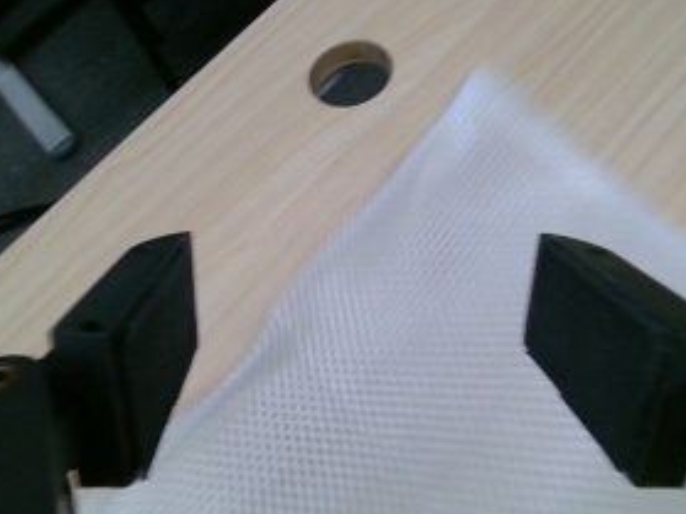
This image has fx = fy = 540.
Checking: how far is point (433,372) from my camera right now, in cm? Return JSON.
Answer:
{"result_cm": 23.2}
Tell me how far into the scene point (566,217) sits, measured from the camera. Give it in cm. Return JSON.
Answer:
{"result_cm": 24.9}
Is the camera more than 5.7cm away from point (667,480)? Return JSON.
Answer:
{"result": true}
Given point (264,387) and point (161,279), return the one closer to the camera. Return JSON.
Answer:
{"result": "point (161,279)"}
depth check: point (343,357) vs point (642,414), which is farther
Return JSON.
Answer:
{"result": "point (343,357)"}
